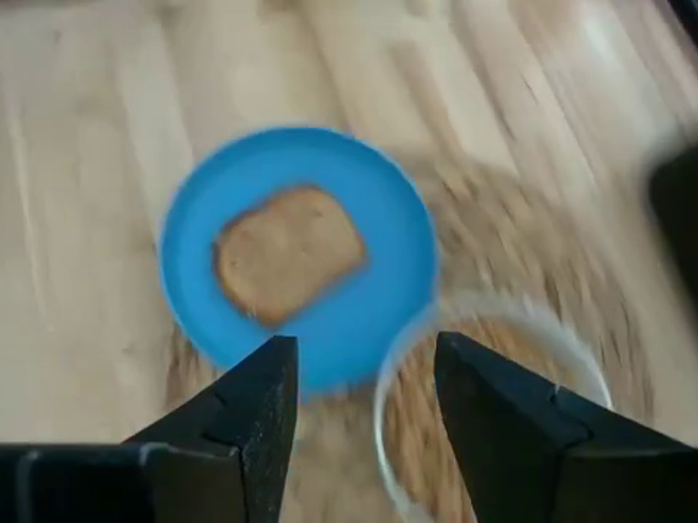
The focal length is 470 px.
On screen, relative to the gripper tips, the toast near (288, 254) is higher.
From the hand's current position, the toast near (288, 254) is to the left.
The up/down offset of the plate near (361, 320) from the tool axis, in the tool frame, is 10 cm down.
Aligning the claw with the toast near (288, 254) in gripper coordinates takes 4 cm left and 6 cm down.
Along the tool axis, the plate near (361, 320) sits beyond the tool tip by 21 cm.
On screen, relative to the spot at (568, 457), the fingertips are higher.
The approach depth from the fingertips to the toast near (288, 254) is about 23 cm.
